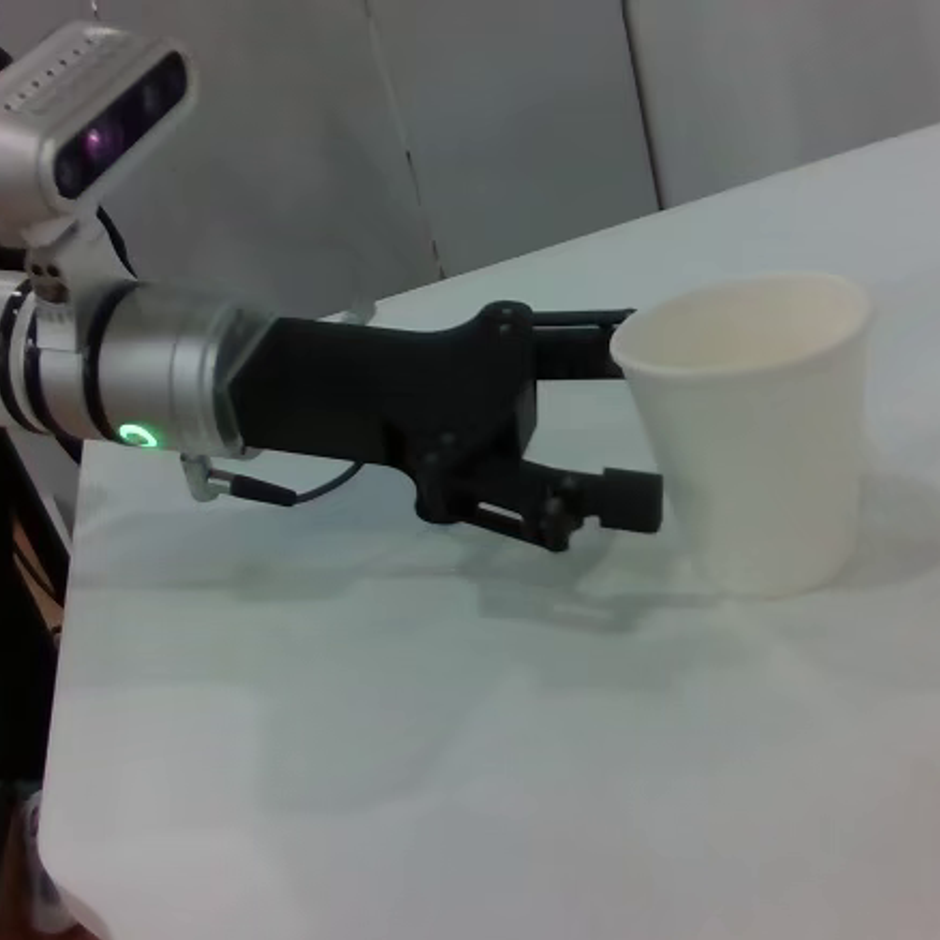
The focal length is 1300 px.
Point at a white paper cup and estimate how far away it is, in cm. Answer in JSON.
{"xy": [754, 430], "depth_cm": 36.3}
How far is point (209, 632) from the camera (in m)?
0.457
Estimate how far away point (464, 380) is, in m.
0.383
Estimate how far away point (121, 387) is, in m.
0.396
